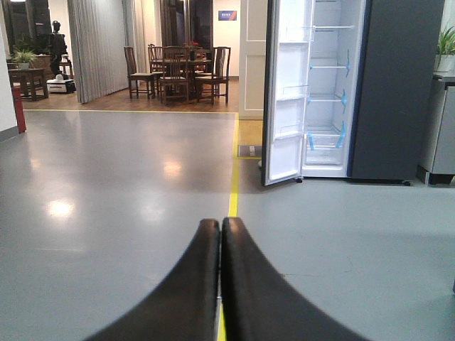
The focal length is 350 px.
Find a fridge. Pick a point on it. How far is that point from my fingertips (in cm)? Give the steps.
Where the fingertips would meet: pixel (219, 242), depth ≈ 12.0 cm
Fridge: pixel (350, 63), depth ≈ 262.5 cm
Ahead = object depth − fingertip depth = 262.5 − 12.0 = 250.5 cm
Right of the fingertips ≈ 97.7 cm
Down from the fingertips ≈ -71.2 cm
Straight-line distance = √(ahead² + right² + down²) = √(250.5² + 97.7² + (-71.2)²) = 278.1 cm
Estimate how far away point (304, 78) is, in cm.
245.8
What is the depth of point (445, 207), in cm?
230.8
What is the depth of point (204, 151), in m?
3.555
